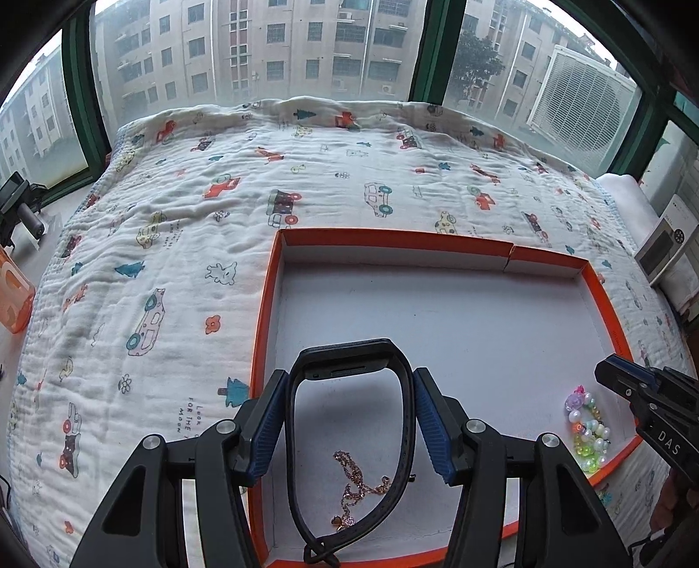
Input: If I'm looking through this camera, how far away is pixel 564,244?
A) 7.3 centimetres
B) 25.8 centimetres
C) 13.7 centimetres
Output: B
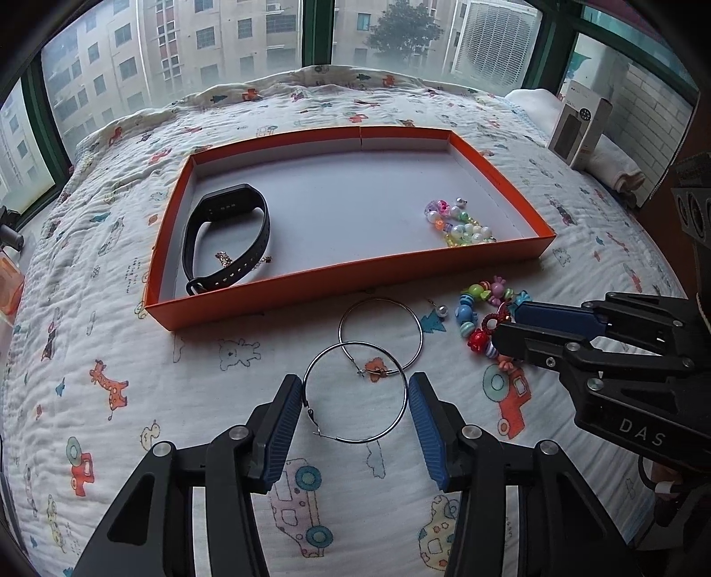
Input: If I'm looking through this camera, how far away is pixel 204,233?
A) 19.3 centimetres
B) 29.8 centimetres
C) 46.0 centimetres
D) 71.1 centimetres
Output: A
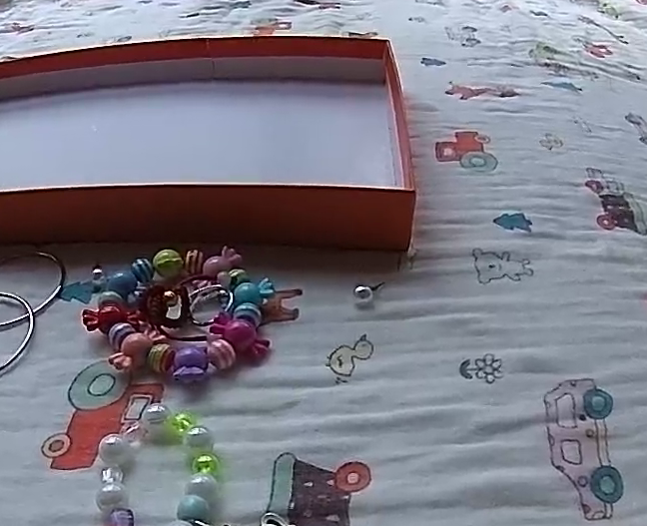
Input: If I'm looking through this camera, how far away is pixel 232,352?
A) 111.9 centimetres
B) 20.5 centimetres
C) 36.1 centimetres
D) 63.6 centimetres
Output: B
